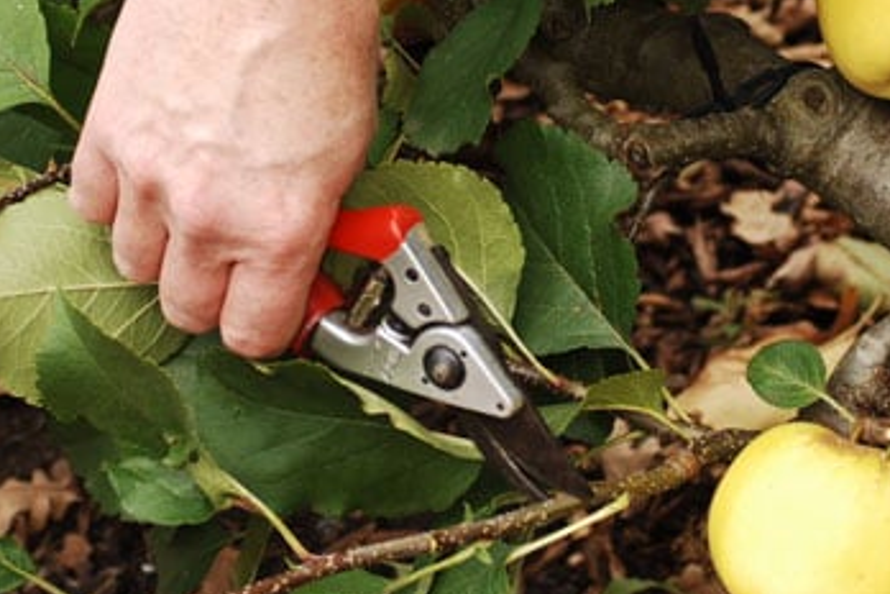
Operator: From this vantage point, how far off is the pruning shears? In m, please.
Robot: 1.00m
Operator: Depth to the yellow apple located at (835, 544), please. In m, please.
Robot: 0.98m
Operator: Range to pixel (318, 462)? In m, please.
Robot: 0.98m
Operator: Tell me the distance from the camera to pixel (359, 385). In m, please.
Robot: 1.01m
Operator: Estimate the distance from the camera to pixel (592, 208). In m, please.
Robot: 1.03m
